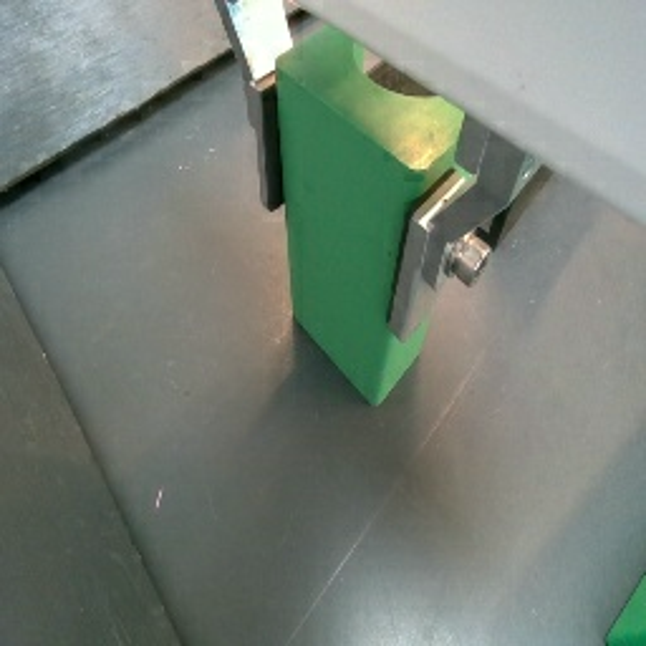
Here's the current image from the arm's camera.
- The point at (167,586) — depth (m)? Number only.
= 0.150
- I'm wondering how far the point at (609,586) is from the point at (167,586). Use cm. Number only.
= 16.9
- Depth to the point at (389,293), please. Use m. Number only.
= 0.140
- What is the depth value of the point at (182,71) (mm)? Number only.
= 286
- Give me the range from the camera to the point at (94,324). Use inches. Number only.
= 8.0
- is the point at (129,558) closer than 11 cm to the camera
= nope
